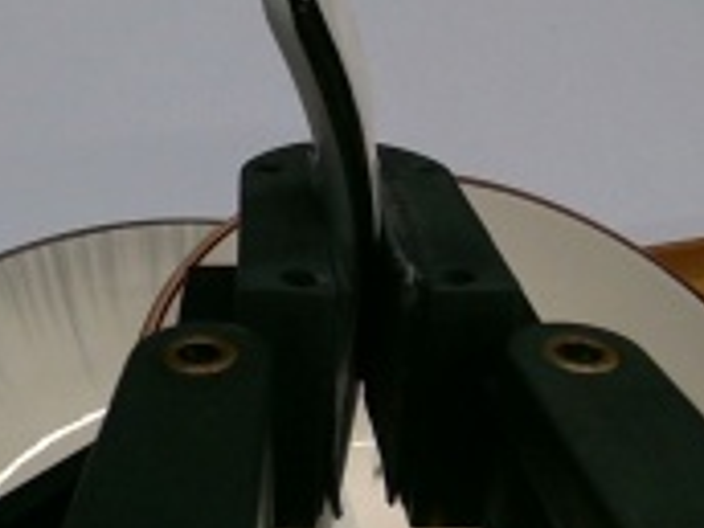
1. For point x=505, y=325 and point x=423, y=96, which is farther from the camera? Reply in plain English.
Measured from the camera, the farther of point x=505, y=325 and point x=423, y=96 is point x=423, y=96.
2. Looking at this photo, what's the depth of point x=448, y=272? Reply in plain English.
From the viewpoint of this photo, point x=448, y=272 is 8.5 centimetres away.
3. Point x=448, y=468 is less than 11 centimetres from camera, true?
Yes
